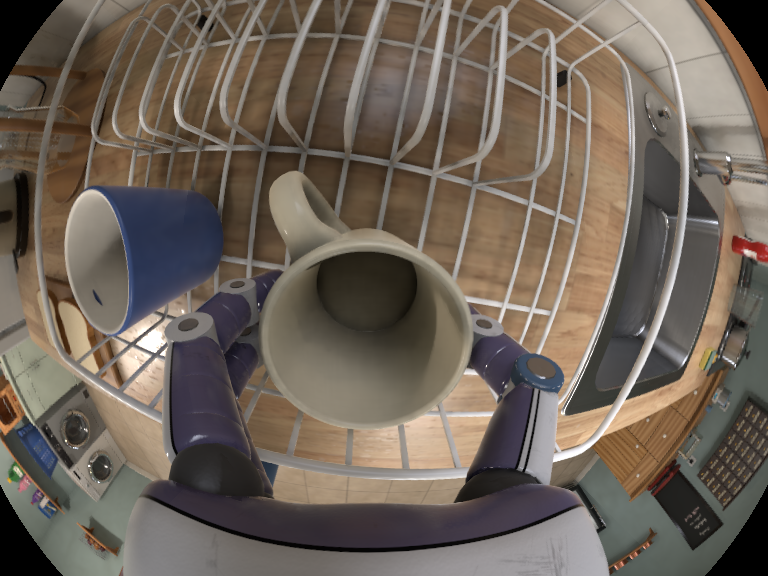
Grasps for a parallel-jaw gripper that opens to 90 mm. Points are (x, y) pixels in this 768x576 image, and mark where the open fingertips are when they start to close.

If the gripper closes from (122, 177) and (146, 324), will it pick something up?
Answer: Yes

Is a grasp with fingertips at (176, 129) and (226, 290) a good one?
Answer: No

